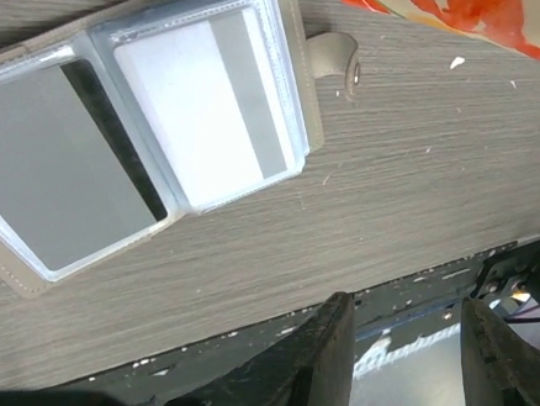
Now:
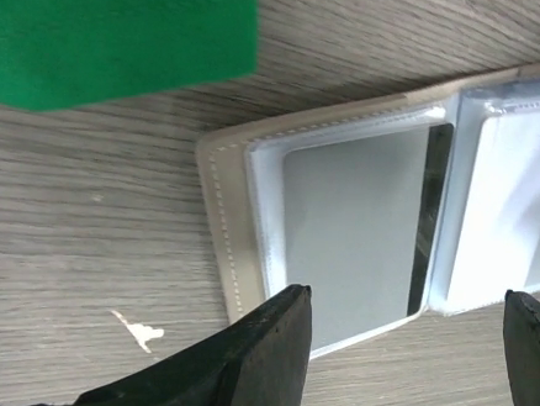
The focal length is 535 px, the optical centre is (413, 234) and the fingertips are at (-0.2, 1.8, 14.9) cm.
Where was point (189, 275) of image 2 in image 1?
out of view
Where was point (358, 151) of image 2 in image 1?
out of view
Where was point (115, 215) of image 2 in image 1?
out of view
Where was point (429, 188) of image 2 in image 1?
[99, 115]
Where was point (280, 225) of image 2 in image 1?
out of view
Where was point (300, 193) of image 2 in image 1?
out of view
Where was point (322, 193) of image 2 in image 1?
out of view
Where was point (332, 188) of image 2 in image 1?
out of view
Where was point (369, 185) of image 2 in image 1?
[29, 125]
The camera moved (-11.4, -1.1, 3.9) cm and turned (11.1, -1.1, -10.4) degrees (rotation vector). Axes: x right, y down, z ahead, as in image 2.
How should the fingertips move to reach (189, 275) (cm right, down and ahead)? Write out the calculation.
Same point in image 1: out of view, so can't triangulate
Depth by eye ≈ 16.1 cm
Right of the camera = (x - centre x) * depth / focal length = (189 - 413) * 16.1 / 535 = -6.7 cm
Down from the camera = (y - centre y) * depth / focal length = (275 - 234) * 16.1 / 535 = 1.2 cm
Offset = (right, down, depth) - fingertips = (-6.7, 1.2, 16.1) - (-0.2, 1.8, 14.9) = (-6.5, -0.6, 1.2) cm
Between the fingers? no
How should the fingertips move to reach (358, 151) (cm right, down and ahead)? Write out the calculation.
Same point in image 1: out of view, so can't triangulate
Depth by eye ≈ 14.9 cm
Right of the camera = (x - centre x) * depth / focal length = (358 - 413) * 14.9 / 535 = -1.5 cm
Down from the camera = (y - centre y) * depth / focal length = (151 - 234) * 14.9 / 535 = -2.3 cm
Offset = (right, down, depth) - fingertips = (-1.5, -2.3, 14.9) - (-0.2, 1.8, 14.9) = (-1.3, -4.1, 0.0) cm
Between the fingers? no
